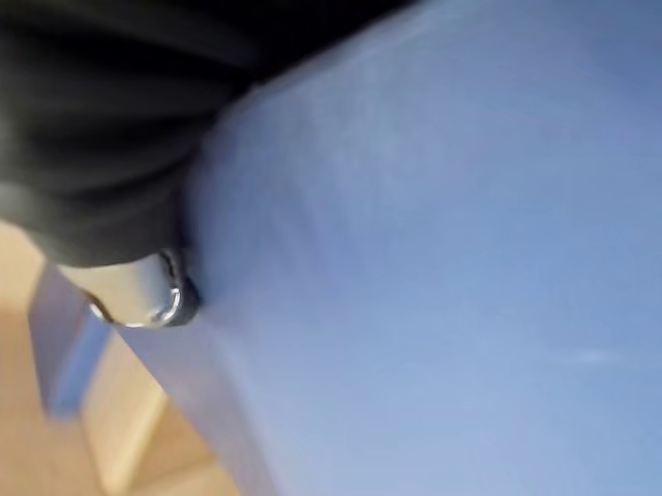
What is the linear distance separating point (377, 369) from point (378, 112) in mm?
55

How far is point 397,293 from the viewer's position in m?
0.06

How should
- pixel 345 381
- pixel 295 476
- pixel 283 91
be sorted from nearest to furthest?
pixel 283 91, pixel 345 381, pixel 295 476

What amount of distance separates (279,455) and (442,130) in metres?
0.12

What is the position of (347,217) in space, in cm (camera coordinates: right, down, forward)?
(0.5, -0.9, 6.3)

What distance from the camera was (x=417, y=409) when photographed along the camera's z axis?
0.238 ft

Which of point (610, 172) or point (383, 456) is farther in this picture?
point (383, 456)

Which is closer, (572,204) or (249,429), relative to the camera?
(572,204)

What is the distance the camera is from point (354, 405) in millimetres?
84

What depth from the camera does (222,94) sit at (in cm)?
6.3

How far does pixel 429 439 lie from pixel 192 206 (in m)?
0.08

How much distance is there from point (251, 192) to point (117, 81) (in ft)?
0.10

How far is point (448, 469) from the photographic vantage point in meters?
0.08

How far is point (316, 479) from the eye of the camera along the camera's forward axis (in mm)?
108

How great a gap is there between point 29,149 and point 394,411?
8.9 centimetres

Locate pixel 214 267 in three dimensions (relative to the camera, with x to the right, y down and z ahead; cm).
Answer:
(-3.1, 0.2, 9.0)

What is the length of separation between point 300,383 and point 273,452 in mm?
44

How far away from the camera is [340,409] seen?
0.286 ft

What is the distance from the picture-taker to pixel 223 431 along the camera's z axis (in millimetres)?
130

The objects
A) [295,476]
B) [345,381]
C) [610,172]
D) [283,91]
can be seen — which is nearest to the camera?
[610,172]

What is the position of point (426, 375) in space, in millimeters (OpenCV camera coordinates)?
(22, 25, 67)

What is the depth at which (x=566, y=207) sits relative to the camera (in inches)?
1.72

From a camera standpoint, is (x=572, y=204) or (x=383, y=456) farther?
(x=383, y=456)
